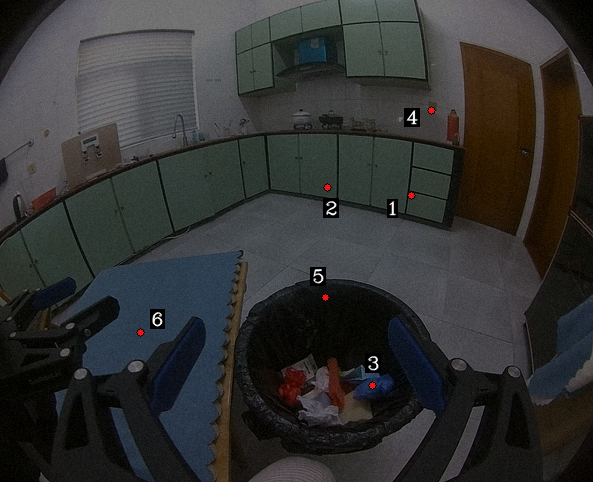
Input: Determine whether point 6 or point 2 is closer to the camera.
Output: Point 6.
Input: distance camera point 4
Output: 69 in.
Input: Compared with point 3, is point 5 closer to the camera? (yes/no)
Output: No.
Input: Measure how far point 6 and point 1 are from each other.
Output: 85 in.
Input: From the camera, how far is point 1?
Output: 74 in.
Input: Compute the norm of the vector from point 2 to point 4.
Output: 59 in.
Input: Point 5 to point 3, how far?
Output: 9 in.
